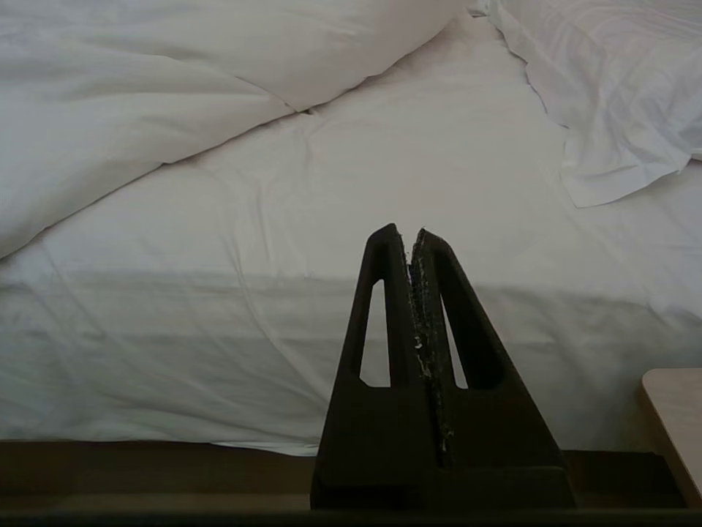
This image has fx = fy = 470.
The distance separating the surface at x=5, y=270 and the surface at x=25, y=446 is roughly 23.6 cm.
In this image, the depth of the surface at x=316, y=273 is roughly 41.5 cm.
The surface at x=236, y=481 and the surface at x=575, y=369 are 39.4 cm apart.
